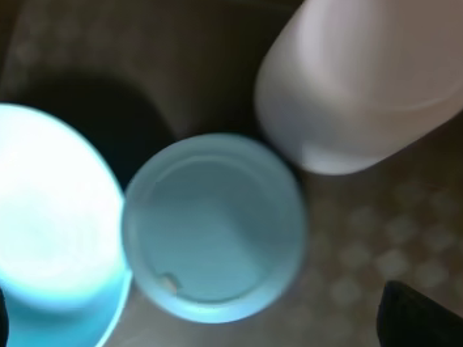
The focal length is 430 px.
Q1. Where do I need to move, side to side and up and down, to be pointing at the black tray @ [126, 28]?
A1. 3.6 cm left, 4.4 cm up

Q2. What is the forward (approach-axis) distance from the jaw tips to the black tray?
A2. 15.8 cm

